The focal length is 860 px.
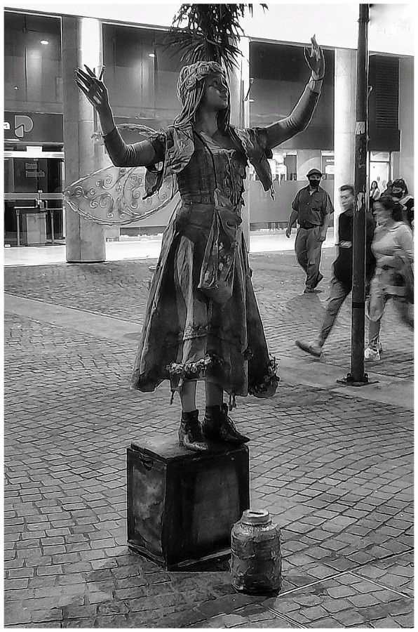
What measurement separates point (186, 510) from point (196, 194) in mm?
1631

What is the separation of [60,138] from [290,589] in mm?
25285

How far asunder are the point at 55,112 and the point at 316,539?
2453 centimetres

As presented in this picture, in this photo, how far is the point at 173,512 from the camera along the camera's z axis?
441 cm

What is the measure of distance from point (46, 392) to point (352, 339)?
3.18 metres

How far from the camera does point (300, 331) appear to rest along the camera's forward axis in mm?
12000

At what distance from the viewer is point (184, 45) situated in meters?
6.00

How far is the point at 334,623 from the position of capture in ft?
12.9

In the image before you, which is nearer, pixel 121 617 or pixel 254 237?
pixel 121 617

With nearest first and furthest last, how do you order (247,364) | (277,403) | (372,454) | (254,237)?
1. (247,364)
2. (372,454)
3. (277,403)
4. (254,237)

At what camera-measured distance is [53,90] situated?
89.8ft

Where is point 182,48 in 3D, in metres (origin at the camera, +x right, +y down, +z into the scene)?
(-0.19, -1.92, 6.18)

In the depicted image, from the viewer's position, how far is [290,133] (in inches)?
184

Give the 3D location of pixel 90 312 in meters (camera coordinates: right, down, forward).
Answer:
(-1.91, -0.06, 13.88)

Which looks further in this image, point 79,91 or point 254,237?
point 254,237

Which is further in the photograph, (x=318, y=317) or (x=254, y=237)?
(x=254, y=237)

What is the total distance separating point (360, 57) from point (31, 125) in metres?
20.2

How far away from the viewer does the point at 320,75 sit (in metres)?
4.59

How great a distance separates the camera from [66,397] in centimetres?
836

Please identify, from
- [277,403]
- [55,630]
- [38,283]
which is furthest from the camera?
[38,283]

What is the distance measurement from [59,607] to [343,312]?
10.6 meters

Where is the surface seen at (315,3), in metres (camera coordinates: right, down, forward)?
(2.30, -6.72, 18.45)

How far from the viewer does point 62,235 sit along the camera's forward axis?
29.0 m
